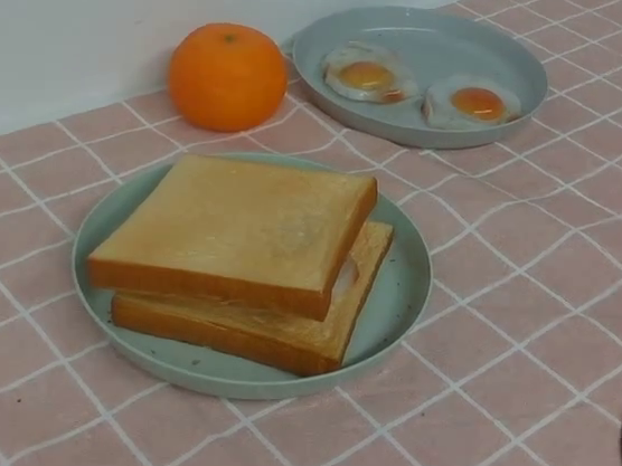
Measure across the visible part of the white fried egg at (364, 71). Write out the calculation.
Real size ≈ 6.8 cm
Endpoints: (323, 68), (412, 75)
Size in pixels = √((412 − 323)² + (75 − 68)²) = 89 px
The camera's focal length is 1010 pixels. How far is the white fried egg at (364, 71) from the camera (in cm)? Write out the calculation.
Depth = focal length × real size ÷ size in pixels = 1010 × 6.8 ÷ 89 = 77.2 cm
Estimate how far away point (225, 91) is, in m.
0.66
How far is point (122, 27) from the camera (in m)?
0.68
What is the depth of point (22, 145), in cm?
66.2
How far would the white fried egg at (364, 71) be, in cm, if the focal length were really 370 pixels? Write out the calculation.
Depth = focal length × real size ÷ size in pixels = 370 × 6.8 ÷ 89 = 28.3 cm
